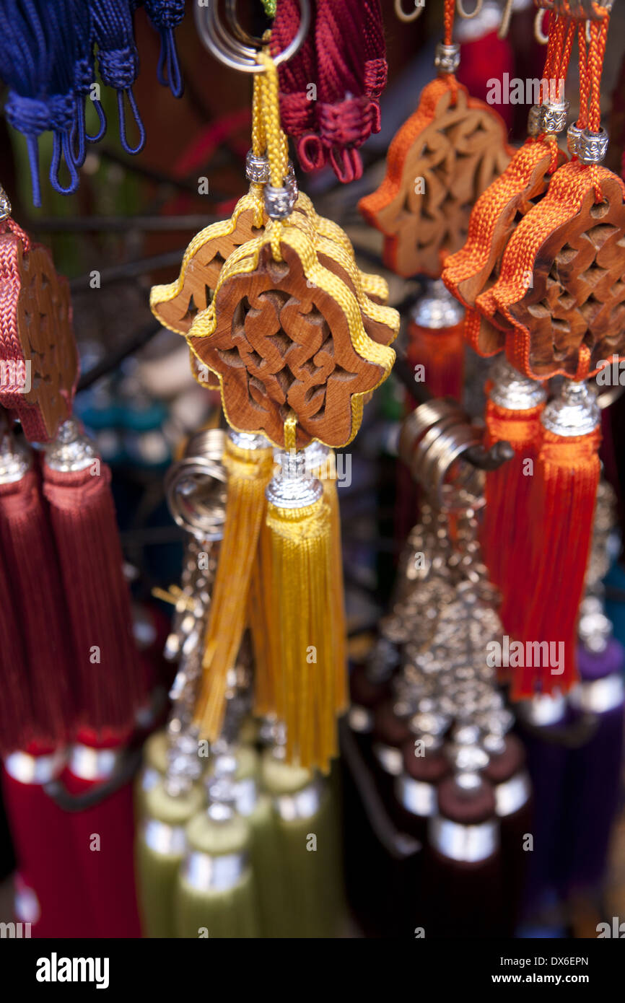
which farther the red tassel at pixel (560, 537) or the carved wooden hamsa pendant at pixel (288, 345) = The red tassel.
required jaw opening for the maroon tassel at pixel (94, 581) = 18 millimetres.
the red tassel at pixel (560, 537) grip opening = 18 millimetres.
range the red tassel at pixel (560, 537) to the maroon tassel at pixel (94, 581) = 147 millimetres.
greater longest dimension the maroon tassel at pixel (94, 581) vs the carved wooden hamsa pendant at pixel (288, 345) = The maroon tassel.
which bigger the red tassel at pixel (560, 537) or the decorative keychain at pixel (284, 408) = The decorative keychain.
